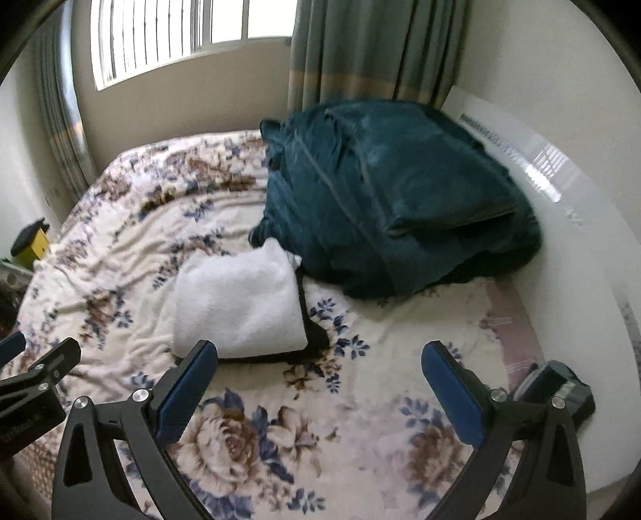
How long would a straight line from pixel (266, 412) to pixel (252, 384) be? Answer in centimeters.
5.7

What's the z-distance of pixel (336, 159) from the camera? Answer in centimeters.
61.6

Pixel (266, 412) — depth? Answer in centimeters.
36.2

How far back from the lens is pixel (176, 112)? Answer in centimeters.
104.8

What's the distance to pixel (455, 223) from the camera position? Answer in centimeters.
45.5

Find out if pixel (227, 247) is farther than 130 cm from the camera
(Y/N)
N

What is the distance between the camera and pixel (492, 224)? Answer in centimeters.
49.2

